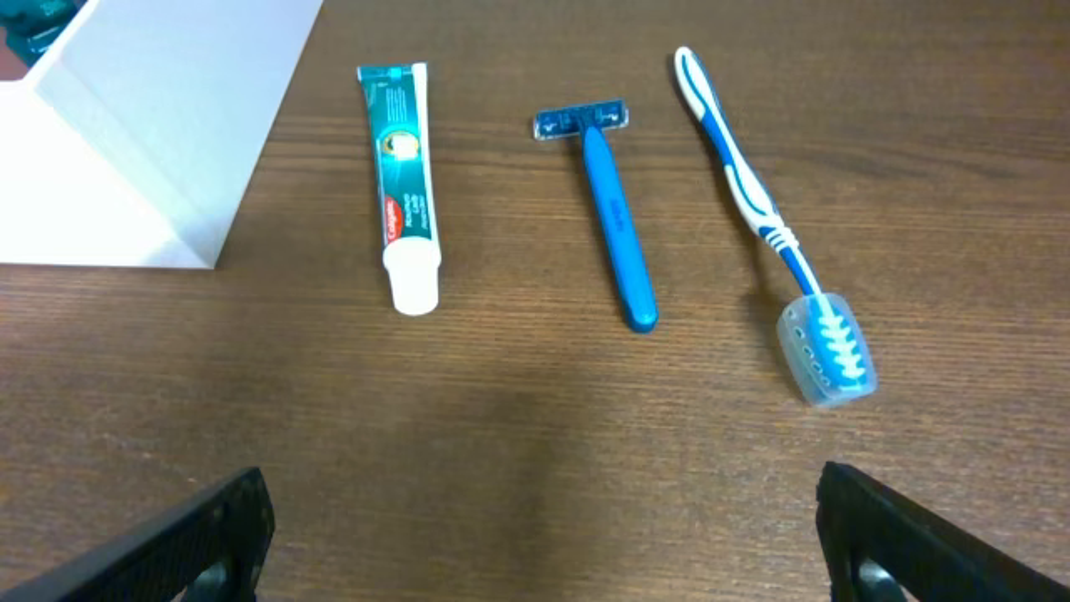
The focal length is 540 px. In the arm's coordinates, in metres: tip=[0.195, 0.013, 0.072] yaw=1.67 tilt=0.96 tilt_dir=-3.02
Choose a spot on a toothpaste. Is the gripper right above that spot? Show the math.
Toothpaste: pixel (395, 84)
Where the gripper would land: (541, 550)
Offset right in the picture ≈ -0.070 m
Offset up in the picture ≈ 0.205 m
Picture right, in the arm's axes = (cos(yaw), sin(yaw)) = (cos(1.67), sin(1.67)) = (-0.099, 0.995)
Picture up, in the arm's axes = (-sin(yaw), cos(yaw)) = (-0.995, -0.099)
Move = offset right × picture right + offset up × picture up = -0.070 × (-0.099, 0.995) + 0.205 × (-0.995, -0.099) = (-0.197, -0.090) m
Target = tip + move = (0.195, 0.013) + (-0.197, -0.090) = (-0.002, -0.077) m
Length of the move = √((-0.197)² + (-0.090)²) = 0.217 m
Lined up (within 0.02 m)? 0.217 ≥ 0.02, so no
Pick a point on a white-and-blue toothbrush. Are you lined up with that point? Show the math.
White-and-blue toothbrush: pixel (823, 341)
Where the gripper would land: (541, 550)
Offset right in the picture ≈ 0.091 m
Offset up in the picture ≈ 0.059 m
Picture right, in the arm's axes = (cos(yaw), sin(yaw)) = (cos(1.67), sin(1.67)) = (-0.099, 0.995)
Picture up, in the arm's axes = (-sin(yaw), cos(yaw)) = (-0.995, -0.099)
Move = offset right × picture right + offset up × picture up = 0.091 × (-0.099, 0.995) + 0.059 × (-0.995, -0.099) = (-0.068, 0.085) m
Target = tip + move = (0.195, 0.013) + (-0.068, 0.085) = (0.127, 0.098) m
Length of the move = √((-0.068)² + 0.085²) = 0.109 m
Lined up (within 0.02 m)? 0.109 ≥ 0.02, so no
